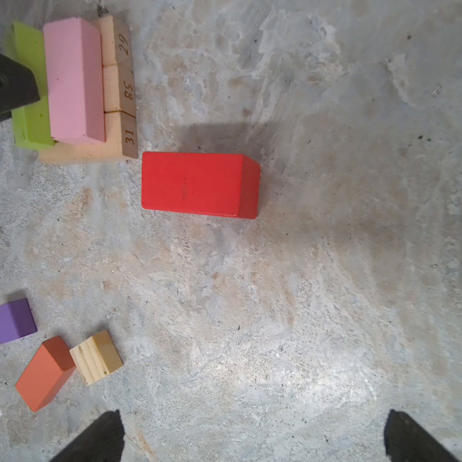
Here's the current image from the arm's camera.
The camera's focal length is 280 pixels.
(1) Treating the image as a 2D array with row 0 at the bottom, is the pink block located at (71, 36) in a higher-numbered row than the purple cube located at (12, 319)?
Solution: yes
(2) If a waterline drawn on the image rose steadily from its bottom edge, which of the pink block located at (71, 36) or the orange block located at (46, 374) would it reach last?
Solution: the pink block
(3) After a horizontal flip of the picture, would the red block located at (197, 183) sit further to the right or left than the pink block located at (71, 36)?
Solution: left
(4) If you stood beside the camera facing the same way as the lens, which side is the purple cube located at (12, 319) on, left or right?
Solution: left
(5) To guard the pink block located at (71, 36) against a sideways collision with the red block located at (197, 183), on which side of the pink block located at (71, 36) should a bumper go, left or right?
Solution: right
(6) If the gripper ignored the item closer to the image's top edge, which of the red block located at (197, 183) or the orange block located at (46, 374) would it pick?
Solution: the orange block
